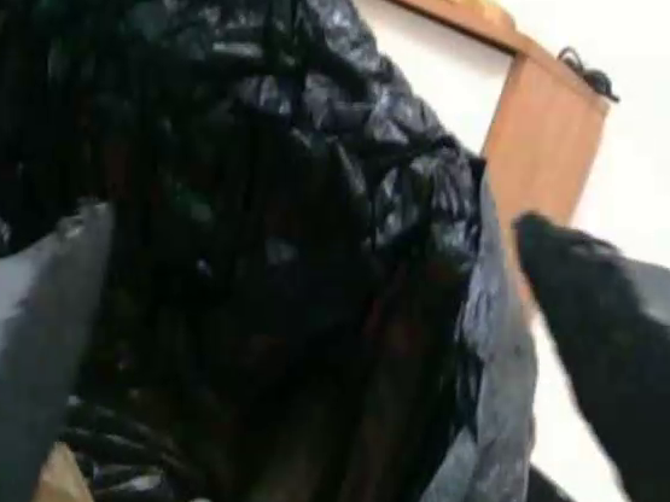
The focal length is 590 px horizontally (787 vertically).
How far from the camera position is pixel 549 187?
75.2cm

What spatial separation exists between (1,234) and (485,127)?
0.481m

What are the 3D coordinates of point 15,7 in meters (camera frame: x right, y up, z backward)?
(-0.113, 0.065, -0.196)

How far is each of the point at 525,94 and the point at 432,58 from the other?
9.6cm

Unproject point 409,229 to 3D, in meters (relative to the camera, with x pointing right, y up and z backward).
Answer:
(0.023, 0.005, -0.193)

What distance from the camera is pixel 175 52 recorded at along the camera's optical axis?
20.3 centimetres

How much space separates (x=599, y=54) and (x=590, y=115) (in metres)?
0.129

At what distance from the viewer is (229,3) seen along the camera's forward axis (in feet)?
0.663

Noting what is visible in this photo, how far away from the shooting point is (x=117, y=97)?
209mm

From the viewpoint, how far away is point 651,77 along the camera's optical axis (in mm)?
830

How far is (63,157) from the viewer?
21.5 centimetres

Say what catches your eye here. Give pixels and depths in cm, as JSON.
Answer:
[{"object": "bin", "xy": [174, 46], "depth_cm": 20.3}]

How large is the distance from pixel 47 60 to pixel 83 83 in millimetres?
14

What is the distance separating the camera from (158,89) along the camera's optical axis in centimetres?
20.8

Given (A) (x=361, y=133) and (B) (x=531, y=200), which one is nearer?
(A) (x=361, y=133)

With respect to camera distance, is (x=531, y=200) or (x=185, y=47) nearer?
(x=185, y=47)

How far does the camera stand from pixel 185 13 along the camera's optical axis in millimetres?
201
